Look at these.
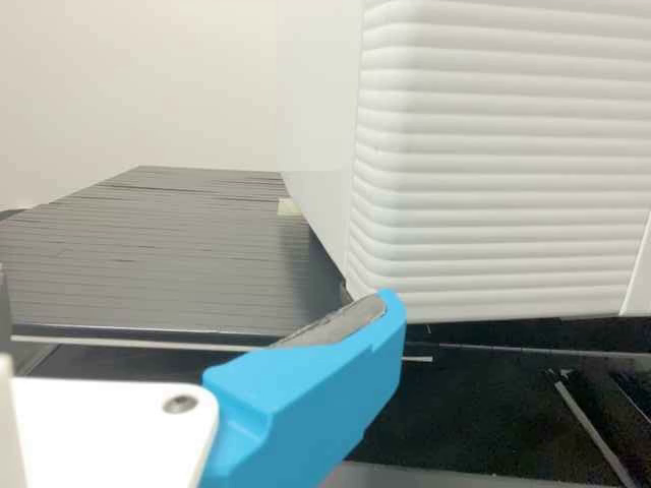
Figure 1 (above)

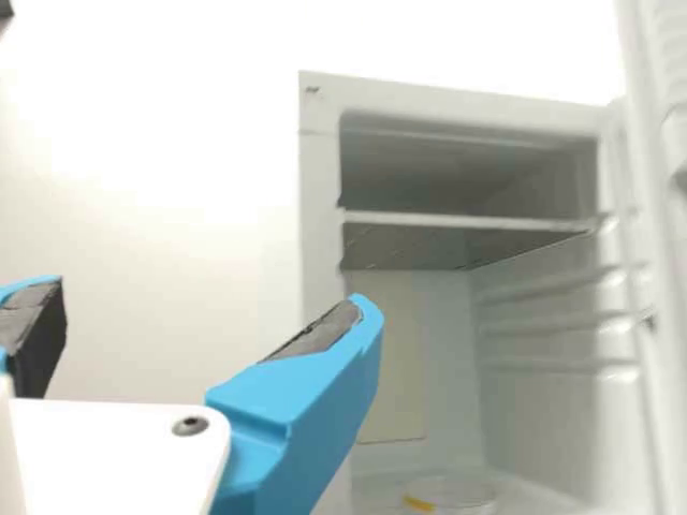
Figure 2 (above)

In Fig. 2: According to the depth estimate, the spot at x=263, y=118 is 43.0 cm from the camera.
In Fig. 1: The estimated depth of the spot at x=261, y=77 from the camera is 61.6 cm.
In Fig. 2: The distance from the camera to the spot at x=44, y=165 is 39.2 cm.
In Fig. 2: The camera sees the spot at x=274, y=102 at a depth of 43.4 cm.
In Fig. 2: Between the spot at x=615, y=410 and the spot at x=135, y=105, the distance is 42.8 cm.
